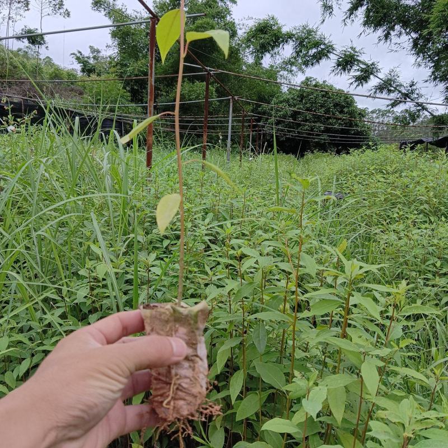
Question: What's the depth of the rusty metal pole located at column 150, row 91 in this frame (metres)? Round it. Return JSON.
Answer: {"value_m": 4.7}

Question: Please check if the rusty metal pole located at column 150, row 91's width goes beyond 0.02 m. Return JSON.
Answer: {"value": true}

